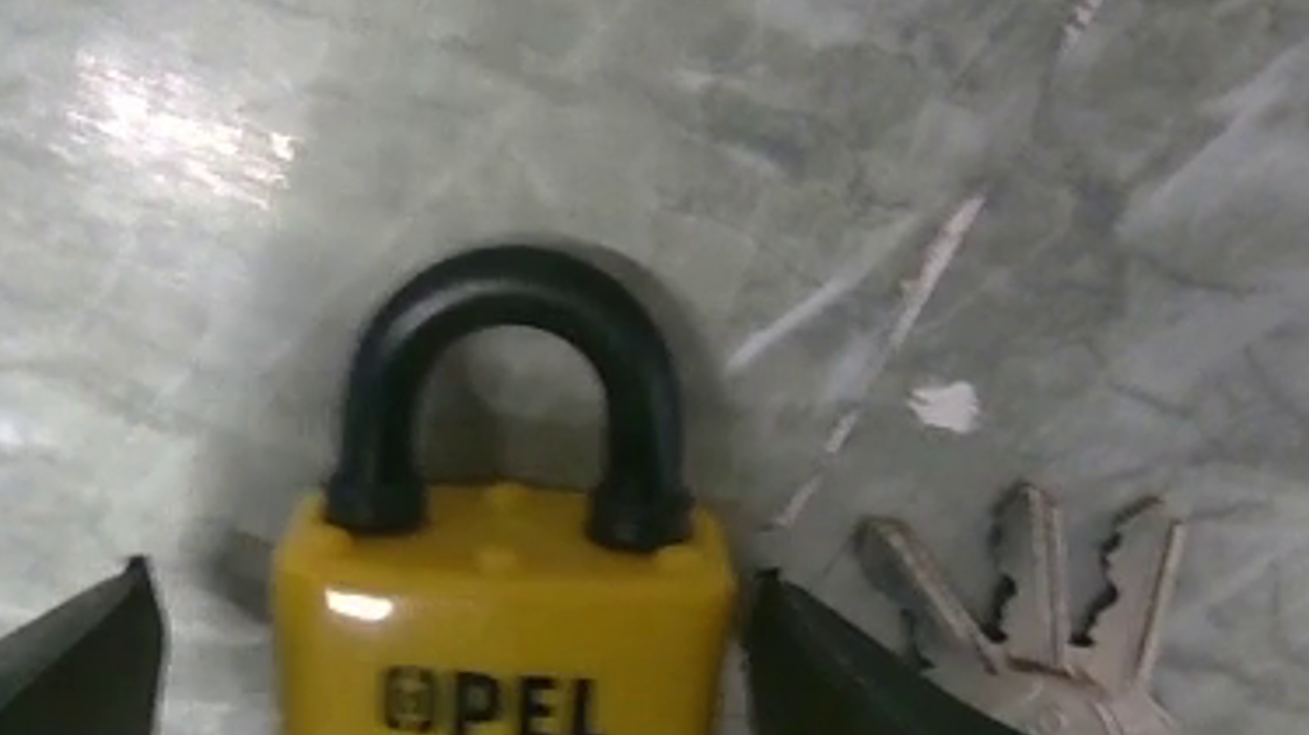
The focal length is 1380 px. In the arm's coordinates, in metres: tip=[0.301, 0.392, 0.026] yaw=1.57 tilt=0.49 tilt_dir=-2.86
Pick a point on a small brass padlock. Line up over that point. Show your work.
Small brass padlock: pixel (498, 652)
Spot straight below the gripper: (448, 604)
Offset right in the picture ~ 0.009 m
Offset up in the picture ~ 0.006 m, after correcting for the viewing angle (in raw pixels, the point is below the landing spot)
Picture right, in the arm's axes = (cos(yaw), sin(yaw)) = (cos(1.57), sin(1.57)) = (0.001, 1.000)
Picture up, in the arm's axes = (-sin(yaw), cos(yaw)) = (-1.000, 0.001)
Move = offset right * picture right + offset up * picture up = 0.009 * (0.001, 1.000) + 0.006 * (-1.000, 0.001) = (-0.006, 0.009) m
New position = tip + move = (0.301, 0.392) + (-0.006, 0.009) = (0.295, 0.401) m
Distance to move = sqrt((-0.006)**2 + 0.009**2) = 0.011 m
Lined up before the move (within 0.02 m)? 0.011 < 0.02, so yes
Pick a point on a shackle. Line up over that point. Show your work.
Shackle: pixel (491, 285)
Spot straight below the gripper: (448, 604)
Offset right in the picture ~ 0.006 m
Offset up in the picture ~ 0.038 m
Picture right, in the arm's axes = (cos(yaw), sin(yaw)) = (cos(1.57), sin(1.57)) = (0.001, 1.000)
Picture up, in the arm's axes = (-sin(yaw), cos(yaw)) = (-1.000, 0.001)
Move = offset right * picture right + offset up * picture up = 0.006 * (0.001, 1.000) + 0.038 * (-1.000, 0.001) = (-0.038, 0.006) m
New position = tip + move = (0.301, 0.392) + (-0.038, 0.006) = (0.263, 0.398) m
Distance to move = sqrt((-0.038)**2 + 0.006**2) = 0.038 m
Lined up before the move (within 0.02 m)? 0.038 >= 0.02, so no
